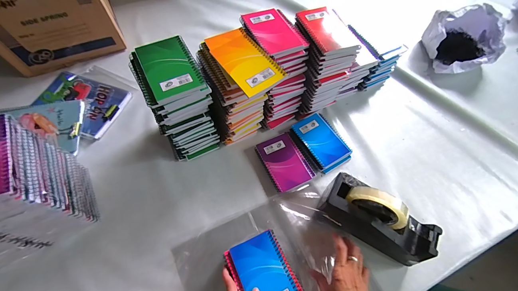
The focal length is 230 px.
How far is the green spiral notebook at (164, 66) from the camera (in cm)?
39.6
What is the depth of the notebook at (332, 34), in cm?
48.0
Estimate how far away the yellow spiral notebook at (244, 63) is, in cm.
42.0
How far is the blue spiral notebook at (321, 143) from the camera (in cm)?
57.4
